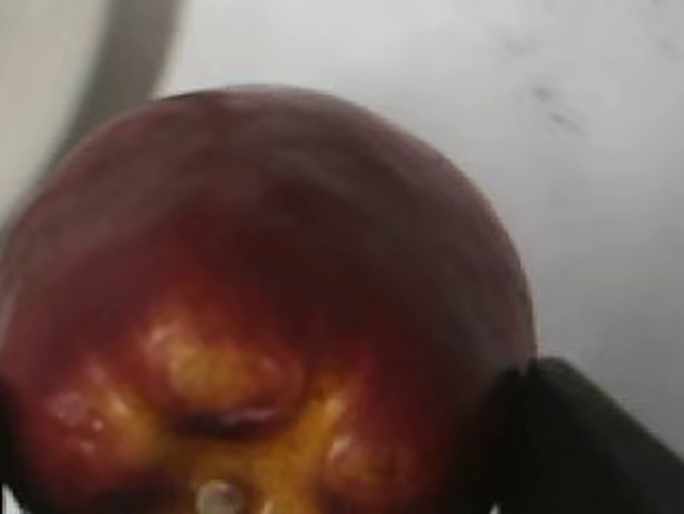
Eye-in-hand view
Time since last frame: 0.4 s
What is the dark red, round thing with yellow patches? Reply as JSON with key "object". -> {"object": "a fruit, likely an apple"}
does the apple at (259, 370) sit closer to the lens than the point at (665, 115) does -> yes
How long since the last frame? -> 0.4 s
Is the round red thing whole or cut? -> It looks whole
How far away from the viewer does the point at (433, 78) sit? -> 227 mm
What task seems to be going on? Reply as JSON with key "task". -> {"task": "grasping a piece of fruit"}
